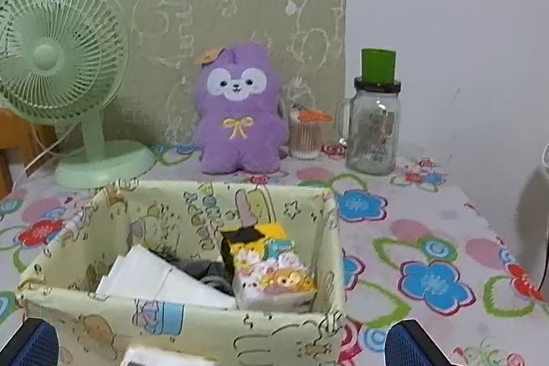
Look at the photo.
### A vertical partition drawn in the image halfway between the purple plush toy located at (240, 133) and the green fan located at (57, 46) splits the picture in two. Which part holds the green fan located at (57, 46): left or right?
left

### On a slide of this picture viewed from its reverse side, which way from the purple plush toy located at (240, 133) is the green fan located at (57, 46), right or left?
right

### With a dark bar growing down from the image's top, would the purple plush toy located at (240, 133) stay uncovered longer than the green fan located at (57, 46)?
yes

